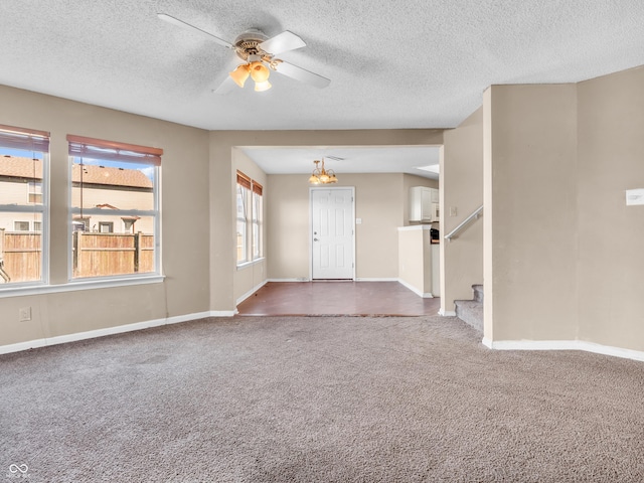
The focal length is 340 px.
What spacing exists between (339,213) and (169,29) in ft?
17.9

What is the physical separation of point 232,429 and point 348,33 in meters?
2.46

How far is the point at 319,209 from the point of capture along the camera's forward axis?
7.43 m

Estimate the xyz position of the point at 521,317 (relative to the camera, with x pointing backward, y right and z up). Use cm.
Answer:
(-301, 176, -67)

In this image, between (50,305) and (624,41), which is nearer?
(624,41)

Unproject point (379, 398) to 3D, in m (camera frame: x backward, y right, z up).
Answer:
(-2.09, 0.35, -0.96)

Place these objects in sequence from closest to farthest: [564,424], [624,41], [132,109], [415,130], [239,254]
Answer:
1. [564,424]
2. [624,41]
3. [132,109]
4. [415,130]
5. [239,254]

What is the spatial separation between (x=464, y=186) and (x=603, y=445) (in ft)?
10.5

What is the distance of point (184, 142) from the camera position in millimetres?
4102

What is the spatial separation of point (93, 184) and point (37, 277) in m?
1.03

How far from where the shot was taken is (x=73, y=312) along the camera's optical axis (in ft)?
11.0

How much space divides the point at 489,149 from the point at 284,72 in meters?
1.91

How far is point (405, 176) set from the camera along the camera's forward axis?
7.37 m

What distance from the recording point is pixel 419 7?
6.48 ft

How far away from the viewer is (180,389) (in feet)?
7.30

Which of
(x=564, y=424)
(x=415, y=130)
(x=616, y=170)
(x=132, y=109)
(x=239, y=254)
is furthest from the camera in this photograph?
(x=239, y=254)

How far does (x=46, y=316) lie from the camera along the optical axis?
3188 mm

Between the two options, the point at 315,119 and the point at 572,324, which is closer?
the point at 572,324

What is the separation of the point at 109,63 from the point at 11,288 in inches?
83.9

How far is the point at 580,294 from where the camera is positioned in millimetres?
2949

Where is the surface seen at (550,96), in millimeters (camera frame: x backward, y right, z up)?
(-2975, 1996, 1268)

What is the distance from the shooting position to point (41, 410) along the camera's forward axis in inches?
77.5
